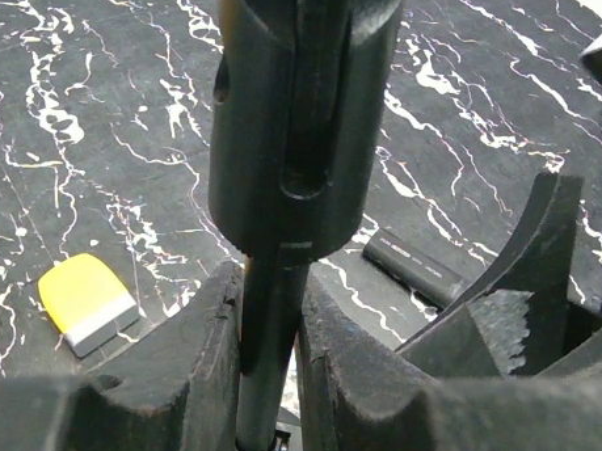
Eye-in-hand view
For this image, determine the depth of the point at (x=349, y=334). 9.9 cm
For this image, determine the depth of the point at (x=156, y=218). 39.0 cm
For this image, determine the depth of the point at (x=419, y=323). 37.7 cm
For this image, determine the depth of the point at (x=253, y=9). 6.9 cm
For this image, determine the depth of the point at (x=152, y=293). 35.9 cm
